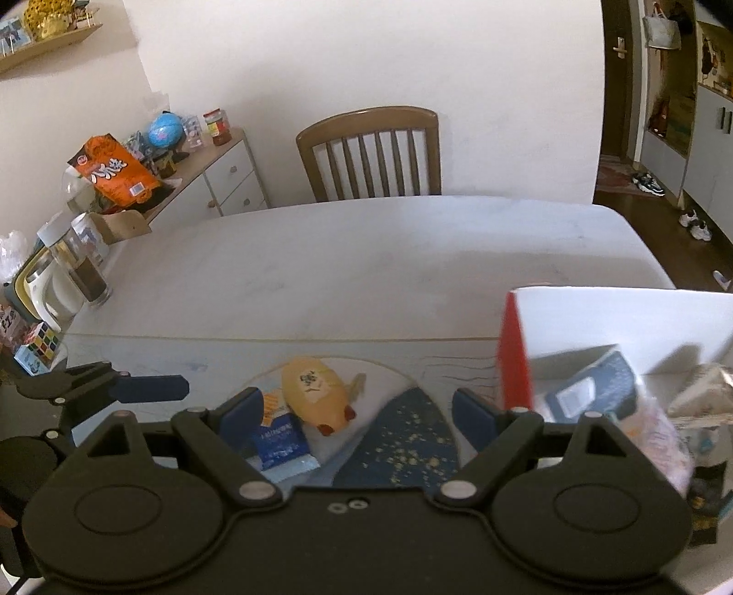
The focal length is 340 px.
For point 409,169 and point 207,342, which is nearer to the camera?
point 207,342

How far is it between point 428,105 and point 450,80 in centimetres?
11.8

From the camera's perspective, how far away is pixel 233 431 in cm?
10.5

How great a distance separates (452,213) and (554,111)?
2.645 feet

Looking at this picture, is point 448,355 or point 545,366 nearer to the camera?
point 545,366

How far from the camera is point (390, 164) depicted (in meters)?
1.098

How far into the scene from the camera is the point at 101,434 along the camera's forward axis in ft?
0.208

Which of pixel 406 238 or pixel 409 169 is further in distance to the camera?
pixel 409 169

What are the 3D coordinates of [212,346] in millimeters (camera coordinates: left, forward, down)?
(180, 388, 41)

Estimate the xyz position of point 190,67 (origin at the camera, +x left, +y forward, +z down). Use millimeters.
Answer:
(617, 887, -897)

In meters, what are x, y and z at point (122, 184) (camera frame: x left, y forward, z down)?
(0.590, 0.651, -0.321)

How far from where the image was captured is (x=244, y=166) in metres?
1.117

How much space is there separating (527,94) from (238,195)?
1042 millimetres

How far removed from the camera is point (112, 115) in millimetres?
809

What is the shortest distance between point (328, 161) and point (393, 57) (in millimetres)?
427

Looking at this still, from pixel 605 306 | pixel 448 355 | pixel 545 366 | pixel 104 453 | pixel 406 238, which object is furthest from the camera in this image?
pixel 406 238

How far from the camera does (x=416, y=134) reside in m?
0.994

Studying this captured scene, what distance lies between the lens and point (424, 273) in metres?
0.404

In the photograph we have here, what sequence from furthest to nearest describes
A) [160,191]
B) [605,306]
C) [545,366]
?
[160,191]
[545,366]
[605,306]

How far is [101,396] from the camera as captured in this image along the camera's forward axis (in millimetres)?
168

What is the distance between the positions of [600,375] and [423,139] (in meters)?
1.014

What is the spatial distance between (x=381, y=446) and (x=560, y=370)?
16.8 cm

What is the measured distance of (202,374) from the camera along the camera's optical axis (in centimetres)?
36.1
